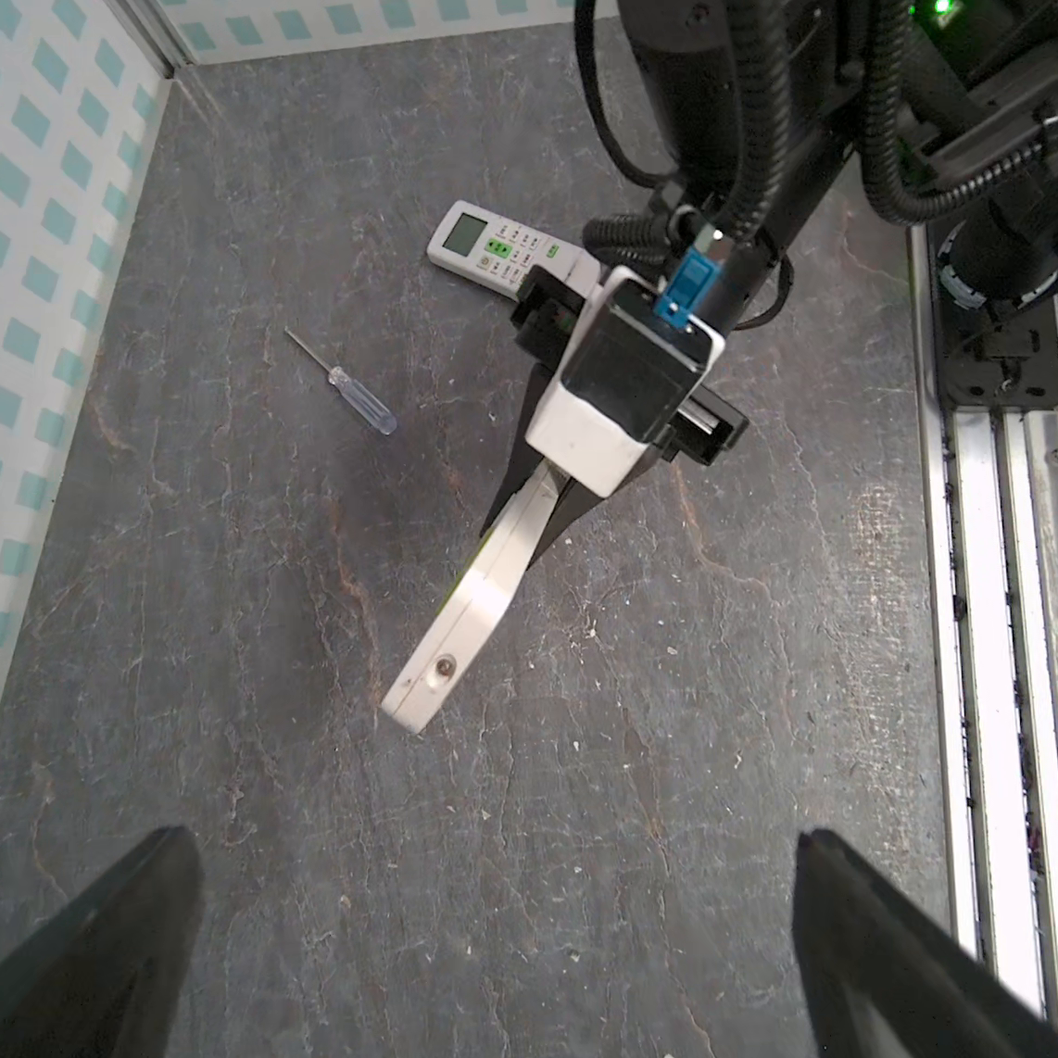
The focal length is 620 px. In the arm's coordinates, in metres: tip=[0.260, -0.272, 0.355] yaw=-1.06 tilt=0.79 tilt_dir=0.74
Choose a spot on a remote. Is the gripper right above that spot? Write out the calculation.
Remote: pixel (460, 612)
Going straight down, the gripper lands at: (598, 754)
Offset right in the image ≈ -0.024 m
Offset up in the image ≈ 0.050 m
Image right, in the arm's axes = (cos(yaw), sin(yaw)) = (cos(-1.06), sin(-1.06)) = (0.489, -0.872)
Image up, in the arm's axes = (-sin(yaw), cos(yaw)) = (0.872, 0.489)
Move = offset right * image right + offset up * image up = -0.024 * (0.489, -0.872) + 0.050 * (0.872, 0.489) = (0.032, 0.045) m
New position = tip + move = (0.260, -0.272) + (0.032, 0.045) = (0.292, -0.227) m
Length of the move = sqrt(0.032^2 + 0.045^2) = 0.055 m
Lined up (within 0.02 m)? 0.055 >= 0.02, so no
